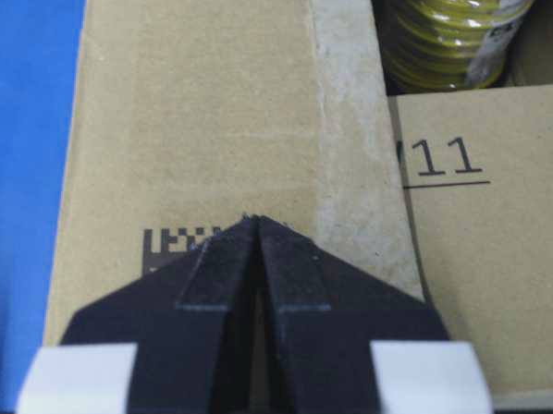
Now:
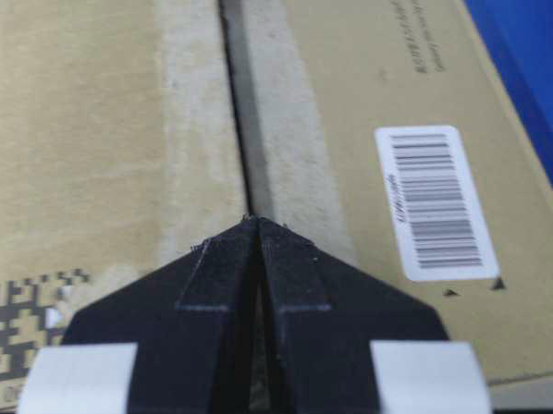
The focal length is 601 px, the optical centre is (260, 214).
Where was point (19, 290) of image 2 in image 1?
[175, 239]
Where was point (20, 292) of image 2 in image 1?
[176, 241]
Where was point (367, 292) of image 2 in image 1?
on the gripper
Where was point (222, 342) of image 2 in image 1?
on the gripper
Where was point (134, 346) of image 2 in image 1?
on the gripper
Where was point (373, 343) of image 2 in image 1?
on the gripper
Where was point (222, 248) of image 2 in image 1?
on the gripper
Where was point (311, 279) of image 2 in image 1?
on the gripper
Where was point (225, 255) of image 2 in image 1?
on the gripper
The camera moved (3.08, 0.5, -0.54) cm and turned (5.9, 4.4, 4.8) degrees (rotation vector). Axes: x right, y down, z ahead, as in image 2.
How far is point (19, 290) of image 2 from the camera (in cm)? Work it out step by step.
Match in image 1: (175, 239)
Lens distortion: small
With the camera's turn undone = (175, 239) rotated by (-5.9, -4.4, -4.8) degrees = (131, 311)
Parallax in x = 131 − 19 = 112 px
Pixels from centre = 131 − 260 = -129 px
Depth = (focal length × move right − pixels from centre × move ahead) ÷ parallax = (601 × 3.08 − (-129) × (-0.54)) ÷ 112 = (1851.08 − 69.66) ÷ 112 = 1781.42 ÷ 112 = 15.9 cm
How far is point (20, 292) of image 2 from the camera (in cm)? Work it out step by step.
Match in image 1: (176, 241)
Lens distortion: small
With the camera's turn undone = (176, 241) rotated by (-5.9, -4.4, -4.8) degrees = (132, 313)
Parallax in x = 132 − 20 = 112 px
Pixels from centre = 132 − 260 = -128 px
Depth = (focal length × move right − pixels from centre × move ahead) ÷ parallax = (601 × 3.08 − (-128) × (-0.54)) ÷ 112 = (1851.08 − 69.12) ÷ 112 = 1781.96 ÷ 112 = 15.9 cm
